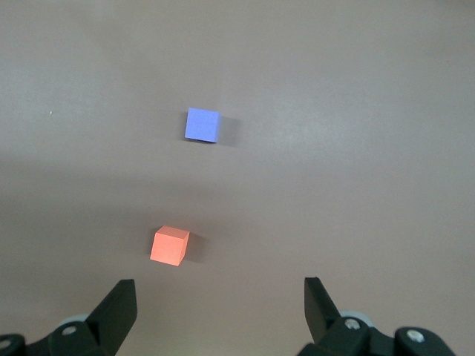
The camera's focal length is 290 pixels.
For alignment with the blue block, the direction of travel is left.
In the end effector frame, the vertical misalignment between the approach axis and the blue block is 12.5 cm up.
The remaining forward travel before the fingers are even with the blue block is 42.2 cm.
